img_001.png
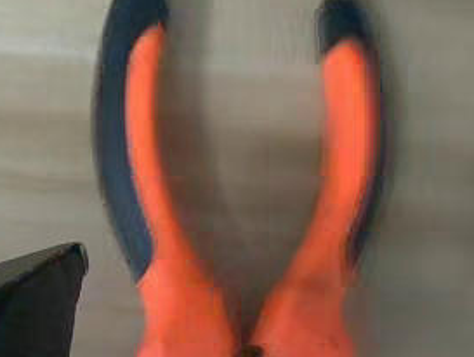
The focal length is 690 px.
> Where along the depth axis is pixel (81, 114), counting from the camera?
16.3 centimeters
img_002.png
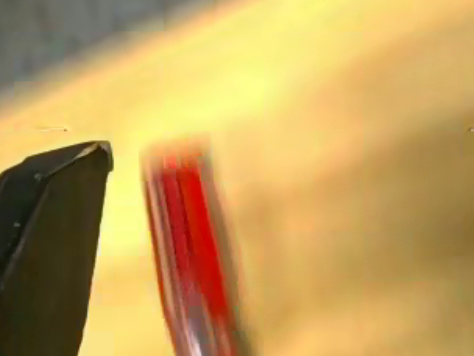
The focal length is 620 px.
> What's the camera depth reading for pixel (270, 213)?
22.4 centimeters
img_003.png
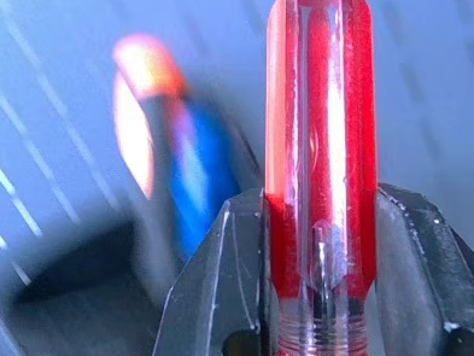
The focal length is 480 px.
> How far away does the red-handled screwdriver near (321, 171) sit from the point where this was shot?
9.6 centimeters
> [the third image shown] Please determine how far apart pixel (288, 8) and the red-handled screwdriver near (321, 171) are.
3.8 centimeters
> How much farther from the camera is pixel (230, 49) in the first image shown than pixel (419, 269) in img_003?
10.2 centimeters
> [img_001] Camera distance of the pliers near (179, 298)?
14.1 centimeters
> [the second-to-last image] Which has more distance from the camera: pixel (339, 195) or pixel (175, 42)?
pixel (175, 42)
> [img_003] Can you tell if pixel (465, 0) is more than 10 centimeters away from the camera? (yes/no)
yes
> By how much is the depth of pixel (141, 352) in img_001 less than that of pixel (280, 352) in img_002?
6.0 centimeters
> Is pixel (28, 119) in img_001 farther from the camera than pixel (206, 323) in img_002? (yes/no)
no
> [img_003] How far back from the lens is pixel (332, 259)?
9.3 centimeters
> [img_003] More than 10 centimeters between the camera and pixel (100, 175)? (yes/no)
yes
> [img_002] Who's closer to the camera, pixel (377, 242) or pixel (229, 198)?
pixel (377, 242)
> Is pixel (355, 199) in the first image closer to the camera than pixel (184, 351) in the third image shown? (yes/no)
no
